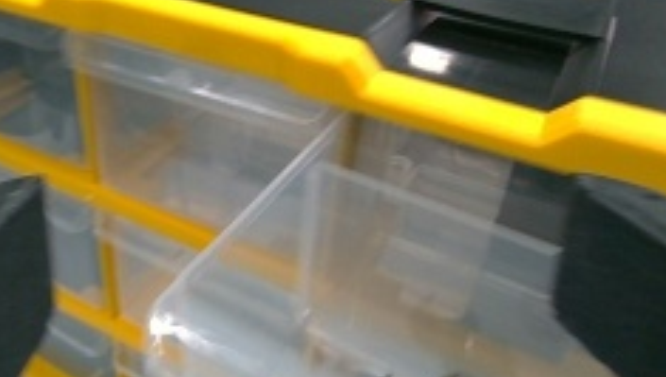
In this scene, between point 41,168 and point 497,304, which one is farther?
point 41,168

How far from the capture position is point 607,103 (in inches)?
7.06

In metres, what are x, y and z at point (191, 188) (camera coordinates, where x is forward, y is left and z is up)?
(0.260, 0.061, 0.000)

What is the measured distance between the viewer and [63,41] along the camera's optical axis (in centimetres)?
23.3

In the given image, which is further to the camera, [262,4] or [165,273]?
[165,273]

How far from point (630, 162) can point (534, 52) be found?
72 millimetres

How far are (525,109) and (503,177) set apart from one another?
25 millimetres

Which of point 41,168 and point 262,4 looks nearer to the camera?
point 262,4

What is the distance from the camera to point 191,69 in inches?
8.52

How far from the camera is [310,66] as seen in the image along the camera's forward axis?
7.69 inches

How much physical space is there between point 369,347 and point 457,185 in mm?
62

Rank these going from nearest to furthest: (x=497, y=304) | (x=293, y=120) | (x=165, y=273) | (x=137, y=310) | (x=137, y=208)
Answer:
(x=497, y=304)
(x=293, y=120)
(x=137, y=208)
(x=165, y=273)
(x=137, y=310)

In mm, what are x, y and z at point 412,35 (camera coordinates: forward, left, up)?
(228, -28, 56)

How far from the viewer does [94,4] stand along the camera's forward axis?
0.222 meters

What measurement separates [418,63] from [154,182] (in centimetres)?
12.8

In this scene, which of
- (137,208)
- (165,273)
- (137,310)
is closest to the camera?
(137,208)

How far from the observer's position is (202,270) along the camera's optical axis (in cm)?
14.2

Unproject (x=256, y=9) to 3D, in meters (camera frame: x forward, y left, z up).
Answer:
(0.215, 0.027, 0.063)

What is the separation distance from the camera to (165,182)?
0.265 metres

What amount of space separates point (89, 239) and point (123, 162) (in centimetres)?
6.5

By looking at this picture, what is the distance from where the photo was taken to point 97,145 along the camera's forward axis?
0.269 meters

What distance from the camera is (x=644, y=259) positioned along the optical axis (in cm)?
8.2

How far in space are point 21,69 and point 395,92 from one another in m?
0.191
